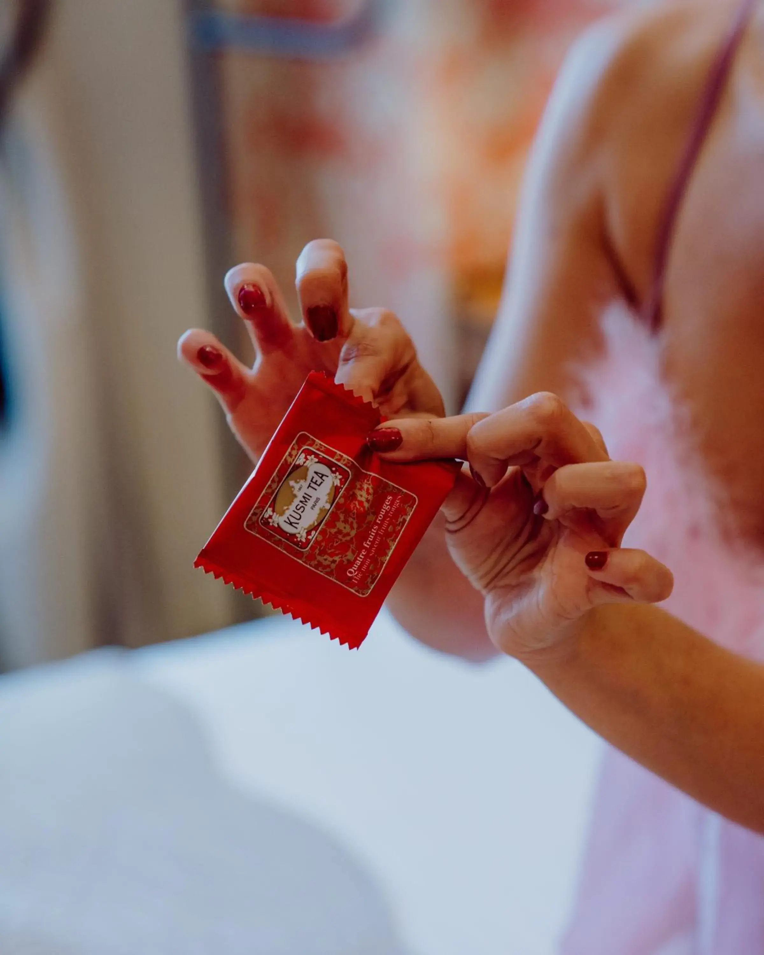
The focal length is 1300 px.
Determine the physical width of the red tea sachet at column 327, row 515. Give it in cm. A rough figure will do. Digits only.
=> 6
Looking at this photo, what's the depth of the red tea sachet at column 327, row 515 (cm)? A rough figure will do. Digits only.
=> 45
